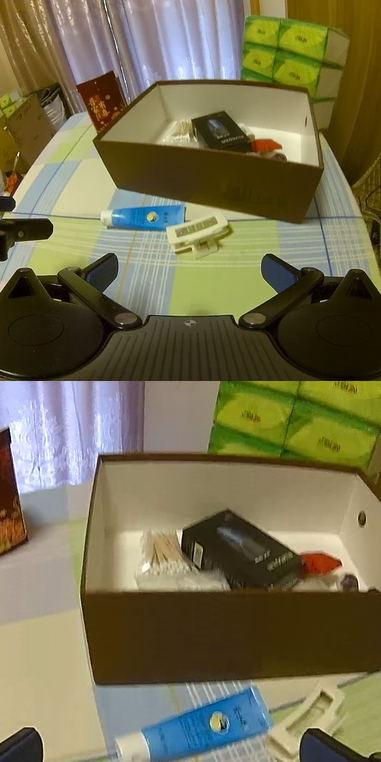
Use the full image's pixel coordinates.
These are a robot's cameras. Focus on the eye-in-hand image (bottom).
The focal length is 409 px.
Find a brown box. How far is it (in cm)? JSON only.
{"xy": [252, 633], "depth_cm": 33.2}
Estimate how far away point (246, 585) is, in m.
0.432
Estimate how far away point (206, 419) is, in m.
0.921
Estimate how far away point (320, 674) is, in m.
0.391
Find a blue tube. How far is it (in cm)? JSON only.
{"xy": [194, 730], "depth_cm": 33.6}
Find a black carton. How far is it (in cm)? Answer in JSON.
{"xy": [238, 549], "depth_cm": 44.8}
